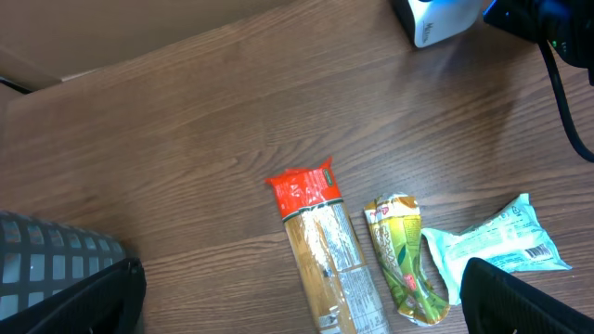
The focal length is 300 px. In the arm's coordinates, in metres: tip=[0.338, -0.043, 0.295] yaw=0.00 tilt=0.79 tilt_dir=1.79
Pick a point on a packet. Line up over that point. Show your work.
Packet: at (510, 241)
Where the gripper would land: (346, 267)
Offset right in the picture ~ 0.178 m
Offset up in the picture ~ 0.028 m
Picture right, in the arm's axes = (cos(yaw), sin(yaw)) = (cos(0.00), sin(0.00)) = (1.000, 0.000)
Picture up, in the arm's axes = (-sin(yaw), cos(yaw)) = (0.000, 1.000)
Move = offset right * picture right + offset up * picture up = 0.178 * (1.000, 0.000) + 0.028 * (0.000, 1.000) = (0.178, 0.028) m
Goal = tip + move = (0.338, -0.043) + (0.178, 0.028) = (0.516, -0.015) m
Distance to move = sqrt(0.178**2 + 0.028**2) = 0.180 m
Lined up to begin with (within 0.02 m)? 0.180 >= 0.02, so no
